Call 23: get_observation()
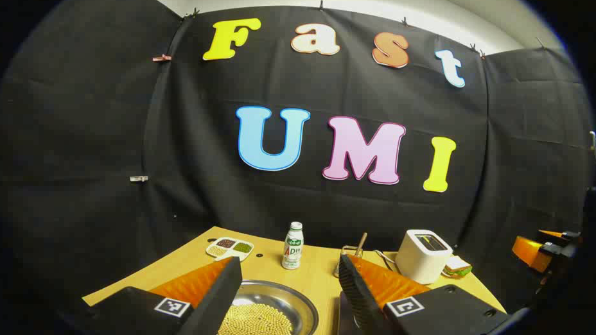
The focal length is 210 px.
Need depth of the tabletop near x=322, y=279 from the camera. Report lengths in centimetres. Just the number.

58.7

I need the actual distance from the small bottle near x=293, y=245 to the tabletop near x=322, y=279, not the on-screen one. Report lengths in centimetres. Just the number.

17.2

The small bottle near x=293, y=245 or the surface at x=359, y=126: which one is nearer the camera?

small bottle near x=293, y=245

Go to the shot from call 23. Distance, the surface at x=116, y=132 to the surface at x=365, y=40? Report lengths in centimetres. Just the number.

137.8

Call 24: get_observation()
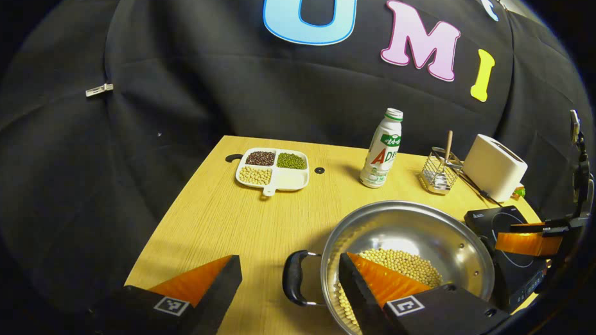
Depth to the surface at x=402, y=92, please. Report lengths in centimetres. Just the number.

63.9

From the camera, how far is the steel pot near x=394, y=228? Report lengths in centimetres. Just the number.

30.0

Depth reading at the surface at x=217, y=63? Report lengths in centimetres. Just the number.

51.1

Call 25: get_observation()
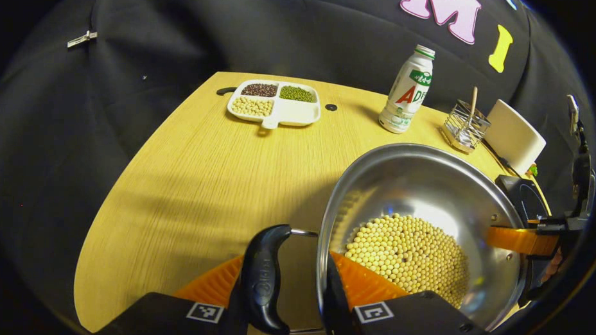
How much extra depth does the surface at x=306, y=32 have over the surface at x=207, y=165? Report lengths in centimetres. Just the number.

22.0

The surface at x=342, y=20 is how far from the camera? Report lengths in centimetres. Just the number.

42.8

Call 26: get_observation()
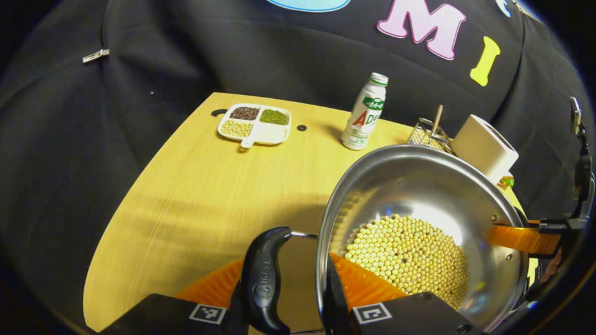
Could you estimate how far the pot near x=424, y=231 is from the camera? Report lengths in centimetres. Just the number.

20.5

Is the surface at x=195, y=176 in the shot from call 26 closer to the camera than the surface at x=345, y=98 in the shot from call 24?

Yes.

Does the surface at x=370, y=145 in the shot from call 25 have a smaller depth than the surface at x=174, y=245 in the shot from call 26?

No.

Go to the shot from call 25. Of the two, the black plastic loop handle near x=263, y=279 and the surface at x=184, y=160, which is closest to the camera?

black plastic loop handle near x=263, y=279

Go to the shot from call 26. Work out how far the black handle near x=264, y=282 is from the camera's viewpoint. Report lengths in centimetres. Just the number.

8.7

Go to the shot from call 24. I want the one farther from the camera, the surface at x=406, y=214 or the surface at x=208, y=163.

surface at x=208, y=163

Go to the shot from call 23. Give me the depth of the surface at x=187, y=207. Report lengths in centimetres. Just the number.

90.5

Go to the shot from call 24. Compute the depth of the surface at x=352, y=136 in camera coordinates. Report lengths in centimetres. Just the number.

72.2

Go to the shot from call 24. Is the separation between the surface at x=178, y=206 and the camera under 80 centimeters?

Yes.

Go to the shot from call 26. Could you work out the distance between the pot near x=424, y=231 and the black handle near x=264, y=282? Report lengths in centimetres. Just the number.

20.9

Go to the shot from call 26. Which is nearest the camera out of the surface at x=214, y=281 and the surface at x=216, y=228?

surface at x=214, y=281

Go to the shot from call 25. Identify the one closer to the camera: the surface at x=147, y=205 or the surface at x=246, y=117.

surface at x=147, y=205

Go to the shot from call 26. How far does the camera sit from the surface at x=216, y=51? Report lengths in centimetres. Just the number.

50.3

